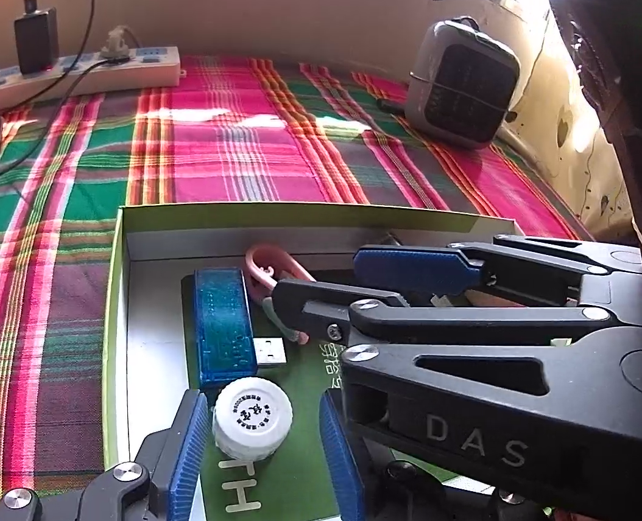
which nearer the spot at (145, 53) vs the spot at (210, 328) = The spot at (210, 328).
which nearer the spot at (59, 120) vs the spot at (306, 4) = The spot at (59, 120).
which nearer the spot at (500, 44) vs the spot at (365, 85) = The spot at (500, 44).
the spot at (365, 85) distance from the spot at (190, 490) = 49.6cm.
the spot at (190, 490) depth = 7.6cm.
